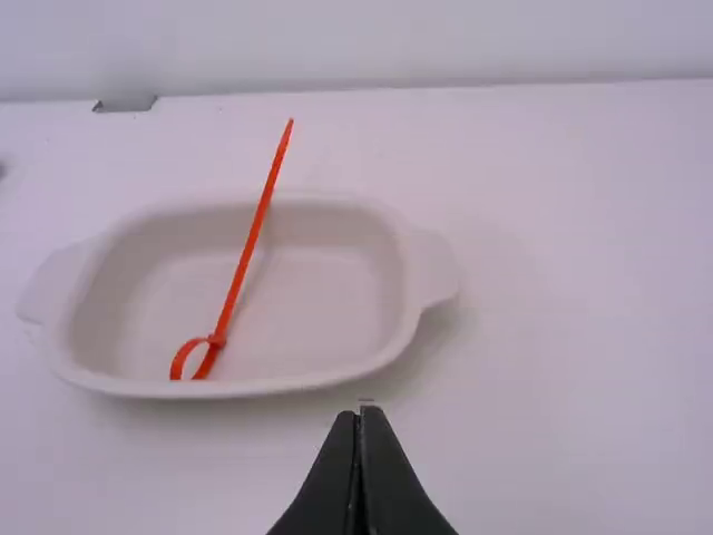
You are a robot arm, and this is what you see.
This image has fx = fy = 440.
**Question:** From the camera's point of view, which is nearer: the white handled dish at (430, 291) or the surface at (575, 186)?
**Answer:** white handled dish at (430, 291)

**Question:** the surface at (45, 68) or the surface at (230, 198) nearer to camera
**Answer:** surface at (230, 198)

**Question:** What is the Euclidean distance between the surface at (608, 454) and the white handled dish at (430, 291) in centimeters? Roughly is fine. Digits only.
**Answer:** 12

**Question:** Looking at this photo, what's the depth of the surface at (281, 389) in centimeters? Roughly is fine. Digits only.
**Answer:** 20

